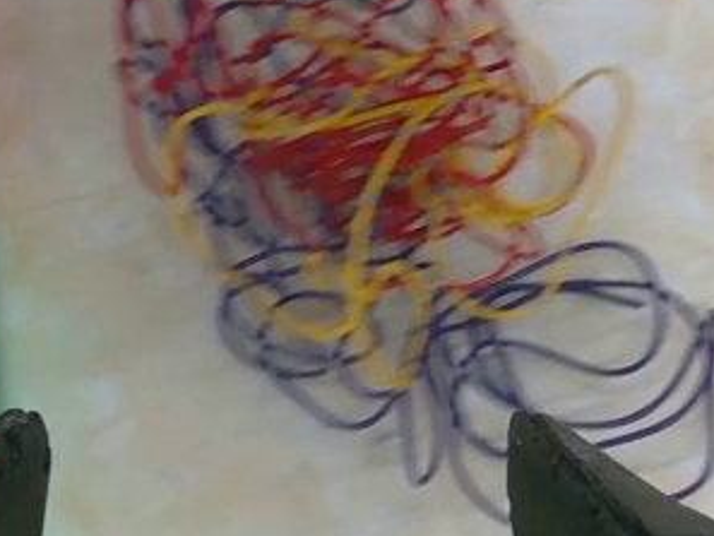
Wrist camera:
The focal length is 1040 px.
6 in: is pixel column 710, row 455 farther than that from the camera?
Yes.
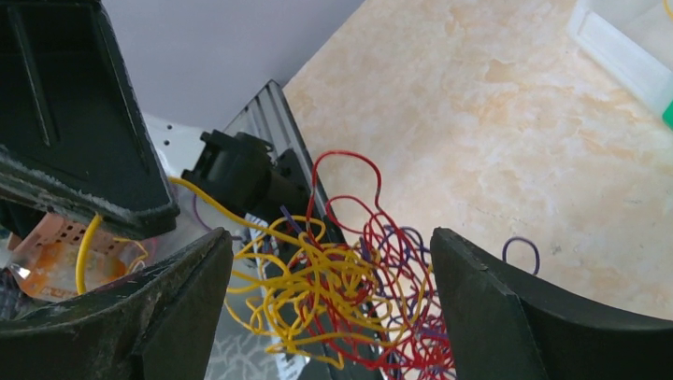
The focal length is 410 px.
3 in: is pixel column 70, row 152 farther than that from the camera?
Yes.
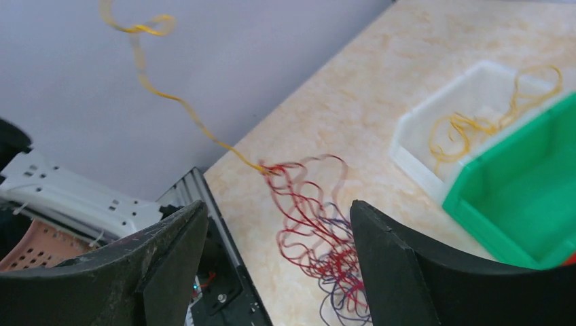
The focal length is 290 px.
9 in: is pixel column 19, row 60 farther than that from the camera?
Yes.
